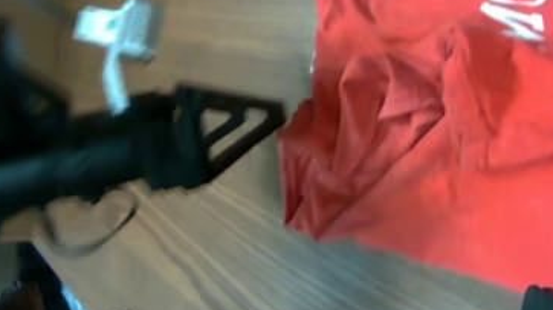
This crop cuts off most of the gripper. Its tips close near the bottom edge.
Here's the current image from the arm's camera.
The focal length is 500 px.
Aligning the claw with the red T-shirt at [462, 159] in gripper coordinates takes 0.098 m to the right and 0.067 m down.
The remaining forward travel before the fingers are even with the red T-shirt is 0.186 m.
